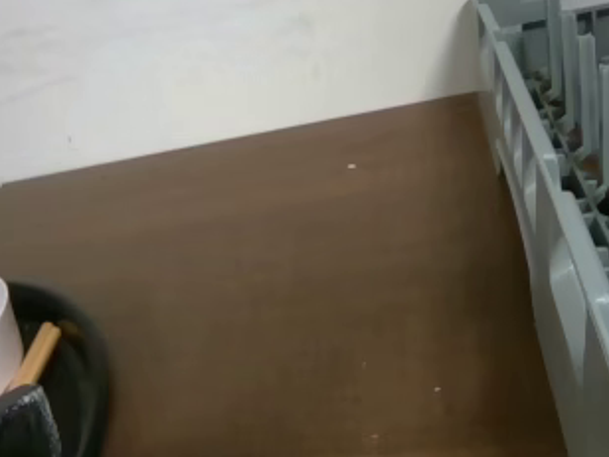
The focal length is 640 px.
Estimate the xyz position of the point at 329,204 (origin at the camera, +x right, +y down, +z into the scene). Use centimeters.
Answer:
(2.0, -1.8, 48.9)

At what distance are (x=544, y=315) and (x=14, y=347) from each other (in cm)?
29.8

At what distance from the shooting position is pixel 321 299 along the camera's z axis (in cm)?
39.8

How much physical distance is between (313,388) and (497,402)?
0.308ft

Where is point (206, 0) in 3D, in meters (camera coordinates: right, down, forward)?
(-0.087, -0.204, 0.572)

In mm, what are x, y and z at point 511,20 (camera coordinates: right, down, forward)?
(175, -175, 518)

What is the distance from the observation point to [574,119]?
1.552 ft

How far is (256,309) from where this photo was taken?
406 millimetres

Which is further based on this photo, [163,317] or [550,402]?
[163,317]

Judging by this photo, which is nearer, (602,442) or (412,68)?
(602,442)

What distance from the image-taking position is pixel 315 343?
367mm

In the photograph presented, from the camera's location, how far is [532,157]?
0.944 ft

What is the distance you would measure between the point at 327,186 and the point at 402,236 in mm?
105

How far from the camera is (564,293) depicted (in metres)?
0.24

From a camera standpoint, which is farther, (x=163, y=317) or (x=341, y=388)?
(x=163, y=317)

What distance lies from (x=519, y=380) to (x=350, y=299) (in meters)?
0.12

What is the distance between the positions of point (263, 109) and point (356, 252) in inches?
9.75

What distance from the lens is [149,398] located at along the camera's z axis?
366 millimetres

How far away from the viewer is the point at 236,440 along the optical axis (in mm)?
324

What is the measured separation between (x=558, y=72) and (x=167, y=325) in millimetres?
359

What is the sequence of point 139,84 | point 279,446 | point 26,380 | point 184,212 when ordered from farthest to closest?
point 139,84
point 184,212
point 26,380
point 279,446

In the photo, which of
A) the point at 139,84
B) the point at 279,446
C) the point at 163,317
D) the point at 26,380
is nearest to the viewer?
the point at 279,446

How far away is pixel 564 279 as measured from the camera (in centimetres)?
24.6
